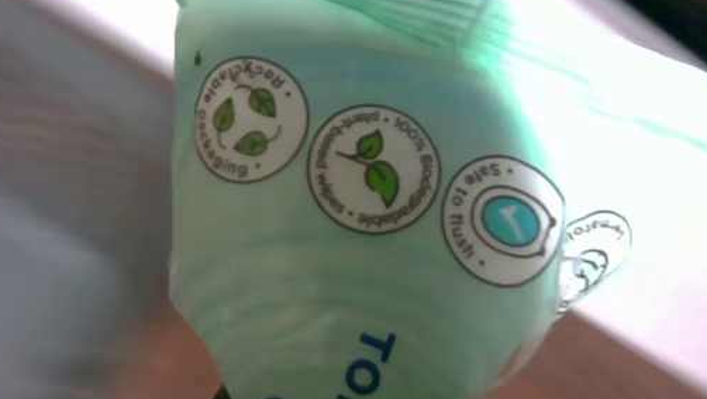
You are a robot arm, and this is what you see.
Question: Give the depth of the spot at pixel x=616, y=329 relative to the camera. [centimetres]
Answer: 77.3 cm.

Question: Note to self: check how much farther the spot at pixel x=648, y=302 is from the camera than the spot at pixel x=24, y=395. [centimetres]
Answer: 33.0 cm.

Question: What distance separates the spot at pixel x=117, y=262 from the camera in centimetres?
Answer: 44.1 cm.

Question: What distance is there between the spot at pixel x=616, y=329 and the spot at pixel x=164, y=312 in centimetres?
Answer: 69.9 cm.

